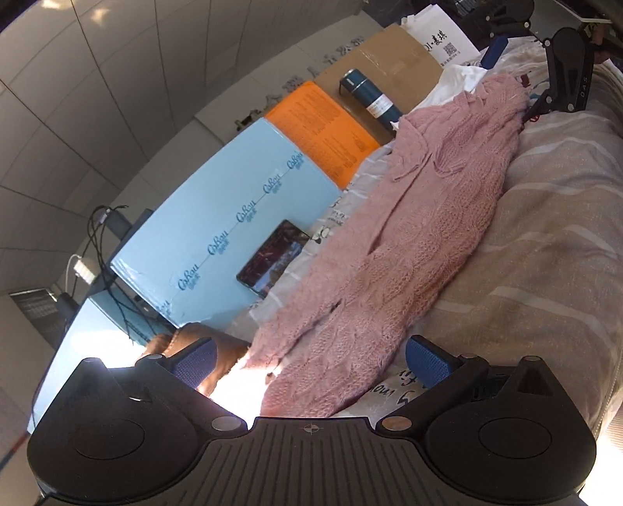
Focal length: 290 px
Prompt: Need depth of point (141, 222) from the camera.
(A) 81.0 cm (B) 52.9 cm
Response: B

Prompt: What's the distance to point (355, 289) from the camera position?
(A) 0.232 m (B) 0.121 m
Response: A

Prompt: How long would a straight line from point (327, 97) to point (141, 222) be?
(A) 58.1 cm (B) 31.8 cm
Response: A

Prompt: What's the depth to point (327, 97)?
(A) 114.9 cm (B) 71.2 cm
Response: B

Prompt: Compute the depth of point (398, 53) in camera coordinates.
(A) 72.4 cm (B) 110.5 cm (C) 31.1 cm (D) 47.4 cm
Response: A

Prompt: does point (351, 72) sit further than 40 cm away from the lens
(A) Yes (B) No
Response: A

